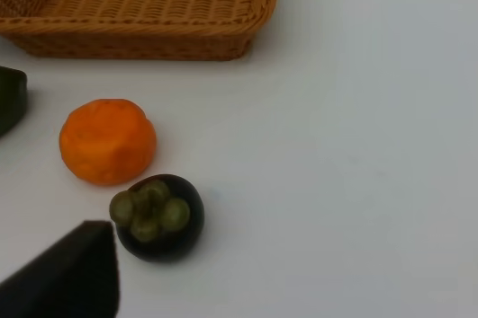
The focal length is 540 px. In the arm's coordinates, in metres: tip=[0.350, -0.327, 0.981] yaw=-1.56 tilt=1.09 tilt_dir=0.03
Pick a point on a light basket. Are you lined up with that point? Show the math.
Light basket: pixel (132, 31)
Going straight down, the gripper lands: below the picture
Offset right in the picture ≈ -0.145 m
Offset up in the picture ≈ 0.314 m
Picture right, in the arm's axes = (cos(yaw), sin(yaw)) = (cos(-1.56), sin(-1.56)) = (0.011, -1.000)
Picture up, in the arm's axes = (-sin(yaw), cos(yaw)) = (1.000, 0.011)
Move = offset right * picture right + offset up * picture up = -0.145 * (0.011, -1.000) + 0.314 * (1.000, 0.011) = (0.312, 0.148) m
New position = tip + move = (0.350, -0.327) + (0.312, 0.148) = (0.662, -0.179) m
Distance to move = sqrt(0.312^2 + 0.148^2) = 0.345 m
Lined up (within 0.02 m)? 0.345 >= 0.02, so no
